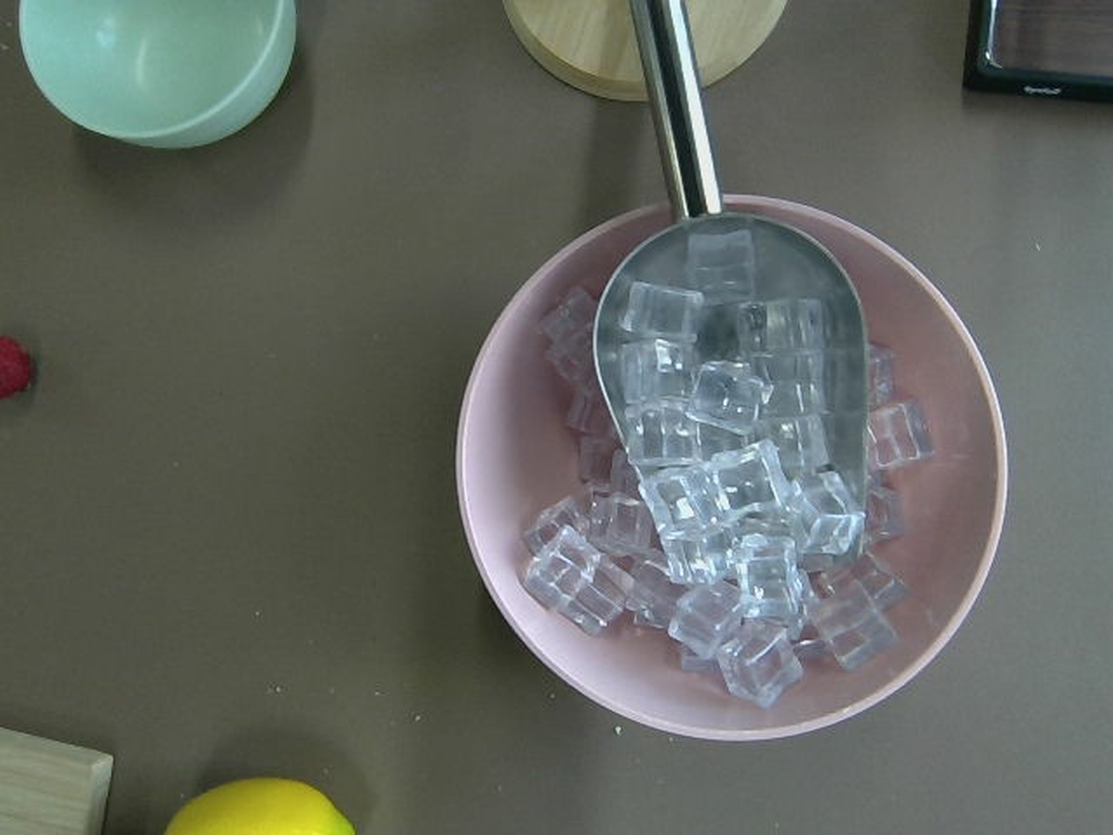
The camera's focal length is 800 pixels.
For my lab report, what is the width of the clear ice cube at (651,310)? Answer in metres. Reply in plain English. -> Around 0.019m, I'd say.
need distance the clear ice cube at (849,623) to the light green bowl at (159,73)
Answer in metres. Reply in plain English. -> Approximately 0.435m.
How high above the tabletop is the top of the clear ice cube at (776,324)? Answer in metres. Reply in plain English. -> Its top is 0.093m up.
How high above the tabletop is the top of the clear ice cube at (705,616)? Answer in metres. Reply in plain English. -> It reaches 0.084m.
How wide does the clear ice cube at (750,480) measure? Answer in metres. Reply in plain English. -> I'd say 0.025m.
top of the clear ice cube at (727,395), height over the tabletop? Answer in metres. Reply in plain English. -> Its top is 0.090m up.
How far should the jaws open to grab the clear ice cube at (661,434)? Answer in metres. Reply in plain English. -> Around 0.026m across.
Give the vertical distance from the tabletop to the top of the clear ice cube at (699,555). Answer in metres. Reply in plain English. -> It reaches 0.087m.
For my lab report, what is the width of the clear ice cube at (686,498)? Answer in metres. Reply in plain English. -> About 0.026m across.
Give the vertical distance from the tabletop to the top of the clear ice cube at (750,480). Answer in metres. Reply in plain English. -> Its top is 0.096m up.
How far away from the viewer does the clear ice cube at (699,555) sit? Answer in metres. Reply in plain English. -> 0.305m.
